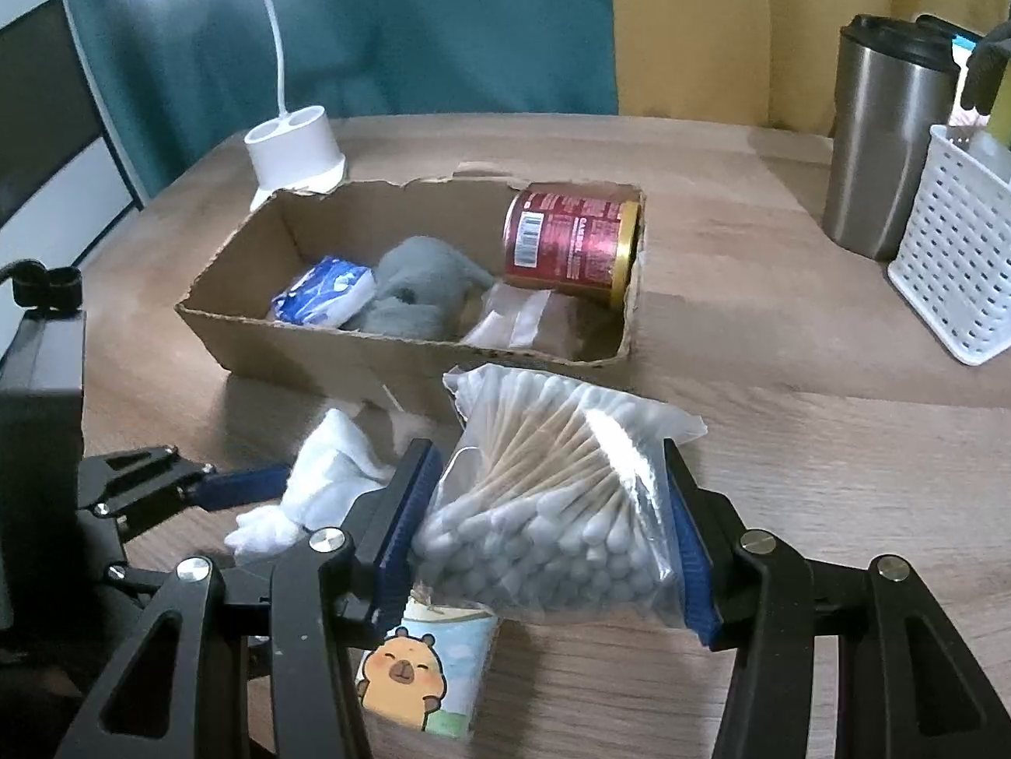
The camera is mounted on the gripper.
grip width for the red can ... 62 mm
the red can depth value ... 223 mm
